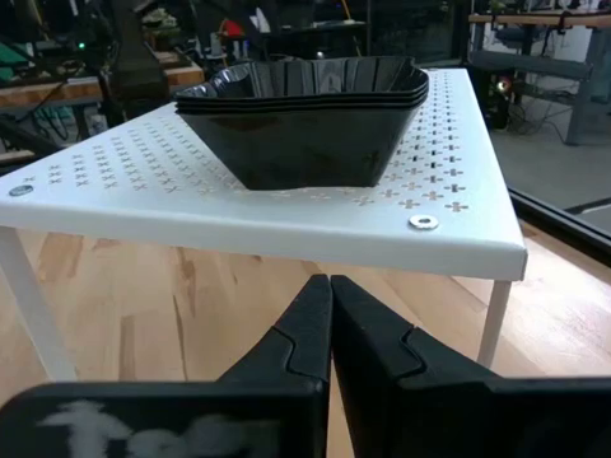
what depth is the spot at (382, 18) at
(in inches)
182.9 inches

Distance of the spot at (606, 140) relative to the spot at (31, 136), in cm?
375.5 centimetres

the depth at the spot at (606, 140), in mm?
3154 millimetres

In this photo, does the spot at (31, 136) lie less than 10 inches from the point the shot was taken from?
Nope

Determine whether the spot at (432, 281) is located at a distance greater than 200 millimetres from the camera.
Yep

